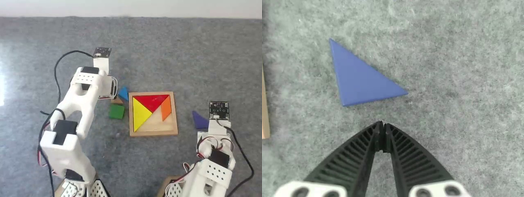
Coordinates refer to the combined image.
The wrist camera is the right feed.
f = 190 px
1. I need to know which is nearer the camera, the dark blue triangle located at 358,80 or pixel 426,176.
pixel 426,176
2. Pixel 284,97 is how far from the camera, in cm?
12.8cm
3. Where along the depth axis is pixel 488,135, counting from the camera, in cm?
15.1cm
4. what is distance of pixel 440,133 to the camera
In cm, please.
14.5cm
